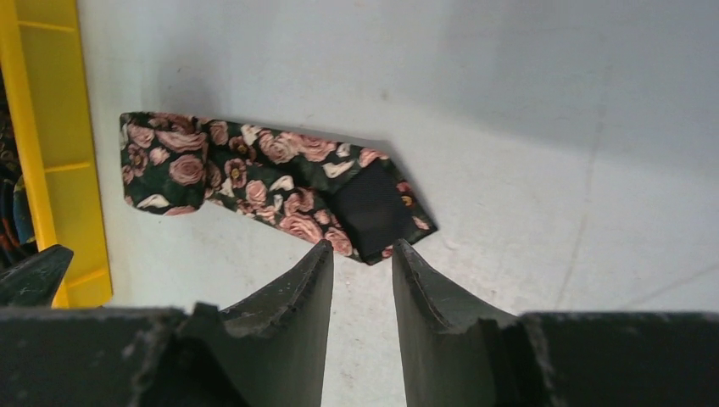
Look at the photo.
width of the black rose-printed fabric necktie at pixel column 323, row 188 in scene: 71 mm.
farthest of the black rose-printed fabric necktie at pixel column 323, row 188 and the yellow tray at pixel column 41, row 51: The yellow tray.
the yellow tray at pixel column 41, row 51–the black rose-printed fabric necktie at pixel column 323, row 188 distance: 279 mm.
